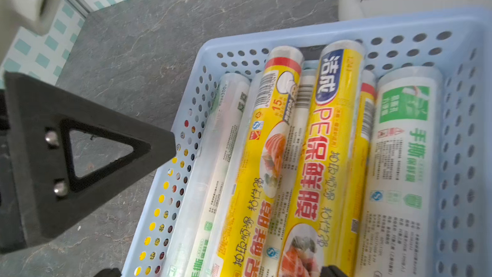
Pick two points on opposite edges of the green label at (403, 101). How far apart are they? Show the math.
Actual size ~ 2.9 cm
Edges: (403, 87), (405, 118)
Apparent size = sqrt((405 - 403)**2 + (118 - 87)**2) = 31 px
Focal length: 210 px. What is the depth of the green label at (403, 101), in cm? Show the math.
Distance from the camera = focal length * actual size / apparent size = 210 * 2.9 / 31 = 19.6 cm
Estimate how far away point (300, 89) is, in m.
0.237
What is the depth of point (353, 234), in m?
0.186
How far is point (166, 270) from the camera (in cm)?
23.6
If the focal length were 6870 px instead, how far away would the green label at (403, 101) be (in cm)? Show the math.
Distance from the camera = focal length * actual size / apparent size = 6870 * 2.9 / 31 = 642.7 cm
